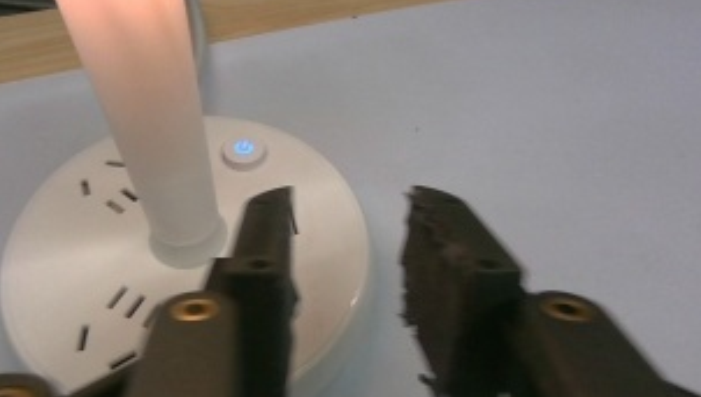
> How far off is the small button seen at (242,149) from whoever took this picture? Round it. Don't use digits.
eighteen centimetres
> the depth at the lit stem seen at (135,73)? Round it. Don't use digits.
ten centimetres
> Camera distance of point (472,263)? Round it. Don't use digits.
eight centimetres
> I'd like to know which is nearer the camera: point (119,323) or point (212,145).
point (119,323)
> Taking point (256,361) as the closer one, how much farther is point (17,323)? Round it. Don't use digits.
five centimetres
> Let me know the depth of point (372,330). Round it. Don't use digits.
eighteen centimetres
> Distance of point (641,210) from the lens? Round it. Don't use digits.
twenty-three centimetres
